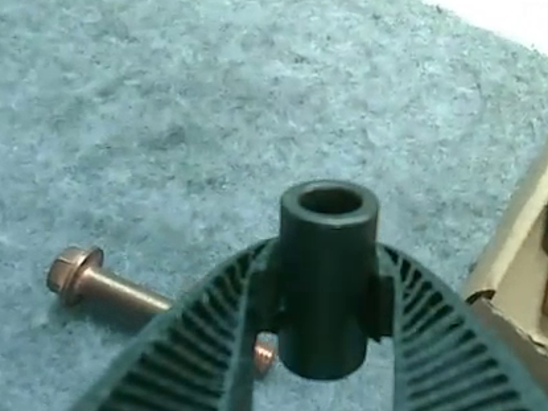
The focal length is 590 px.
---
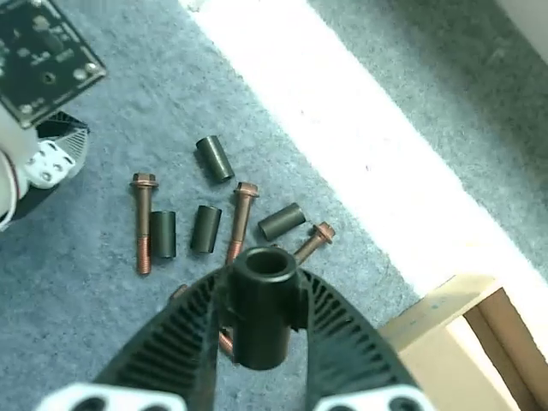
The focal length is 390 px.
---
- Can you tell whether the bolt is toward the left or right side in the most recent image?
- Left
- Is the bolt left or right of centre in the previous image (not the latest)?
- Left
